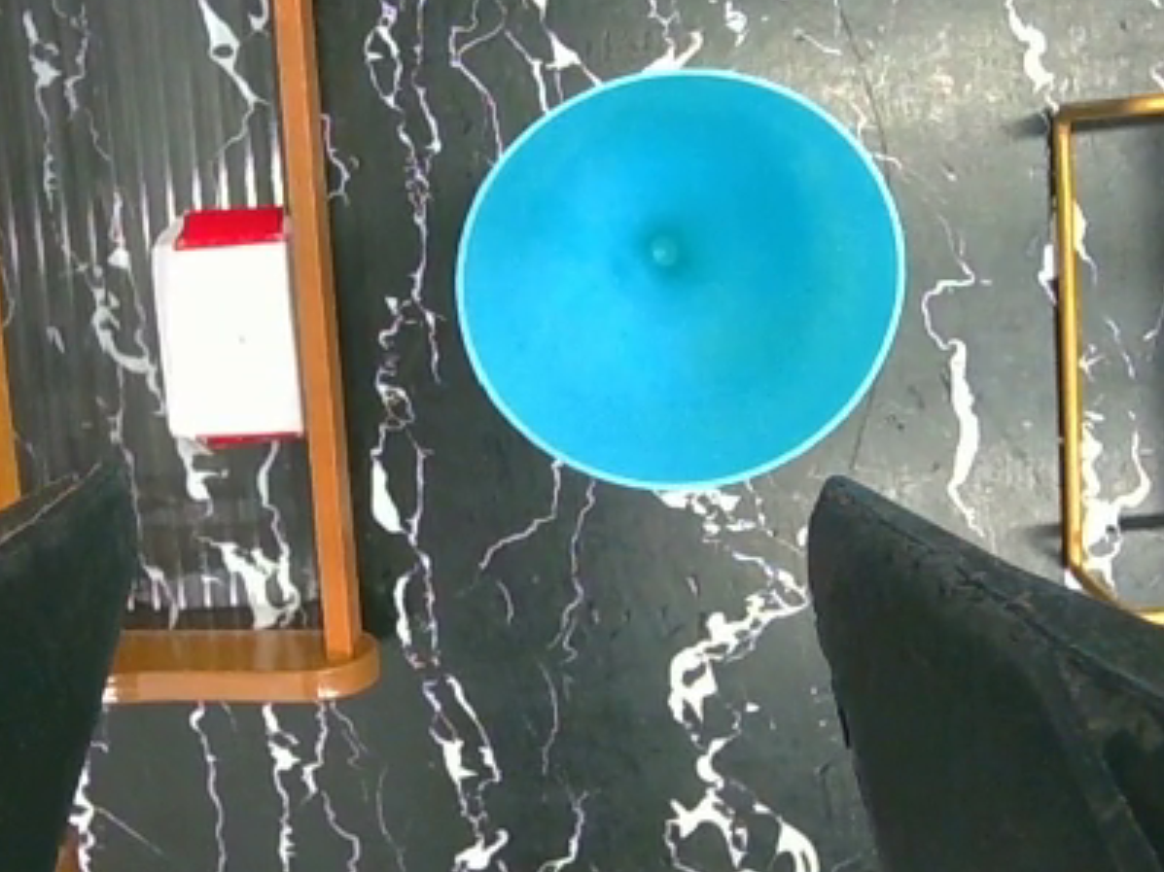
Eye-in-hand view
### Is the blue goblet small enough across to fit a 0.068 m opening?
nope

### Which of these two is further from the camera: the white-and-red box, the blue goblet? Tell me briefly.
It's the white-and-red box.

